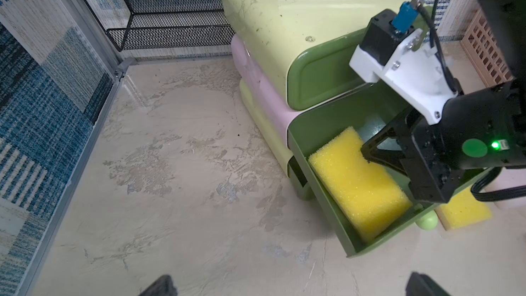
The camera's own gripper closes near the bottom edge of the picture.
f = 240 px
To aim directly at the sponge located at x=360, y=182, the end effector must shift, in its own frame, down.
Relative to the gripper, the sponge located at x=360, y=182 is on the right.
